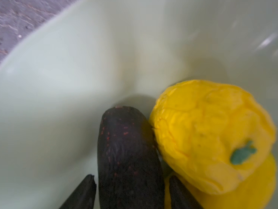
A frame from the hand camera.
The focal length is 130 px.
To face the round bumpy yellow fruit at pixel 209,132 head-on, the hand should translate 1.7 inches right and 1.8 inches up.
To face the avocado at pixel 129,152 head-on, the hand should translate 0.1 inches left and 1.1 inches up.
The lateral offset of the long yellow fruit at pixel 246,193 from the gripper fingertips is 2.8 inches right.
